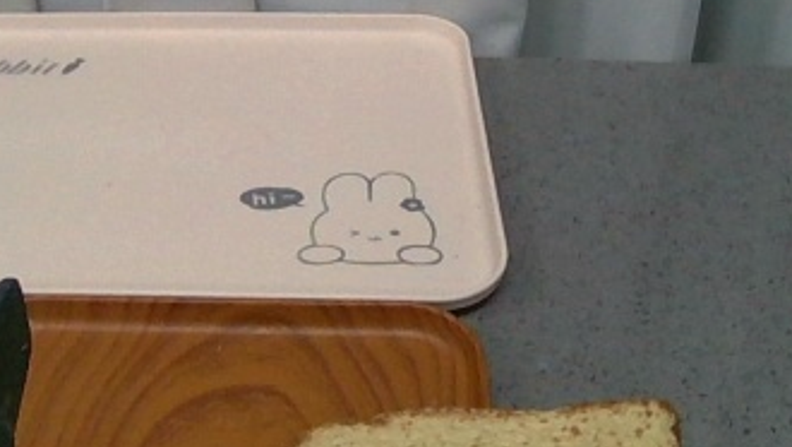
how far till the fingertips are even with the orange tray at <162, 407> Approx. 18.9 centimetres.
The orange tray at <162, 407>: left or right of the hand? Pretty sure it's left.
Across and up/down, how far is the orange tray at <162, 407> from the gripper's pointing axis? Move 7.4 centimetres to the left and 23.0 centimetres down.
